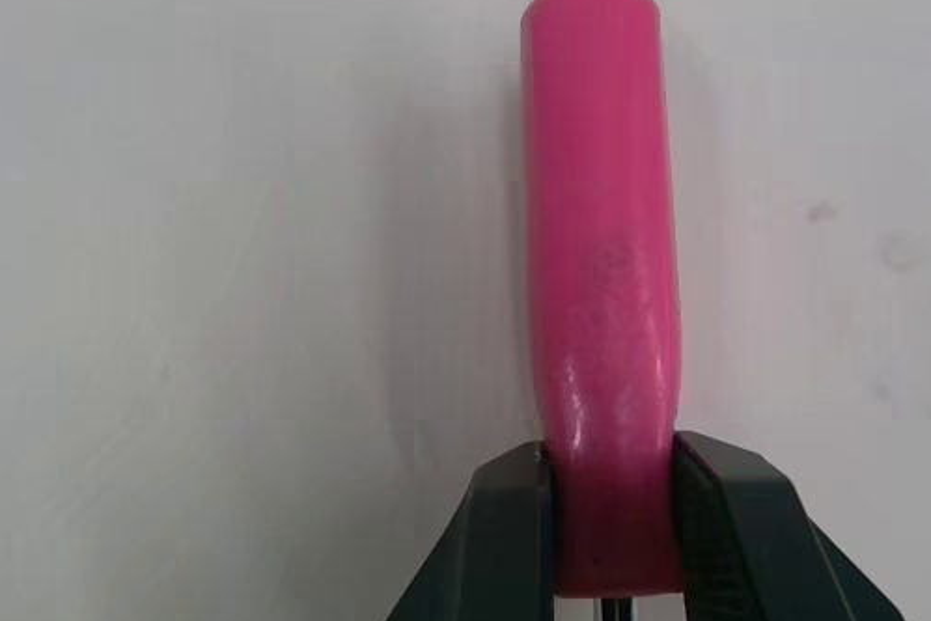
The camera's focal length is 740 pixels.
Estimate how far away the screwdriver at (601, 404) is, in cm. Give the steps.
True size: about 1.7 cm
Endpoints: (539, 408), (677, 400)
Apparent size = sqrt((677 - 539)^2 + (408 - 400)^2) = 138 px
Distance = focal length * true size / apparent size = 740 * 1.7 / 138 = 9.1 cm
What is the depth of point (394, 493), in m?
0.110
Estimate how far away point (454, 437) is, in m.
0.112
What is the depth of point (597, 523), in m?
0.088
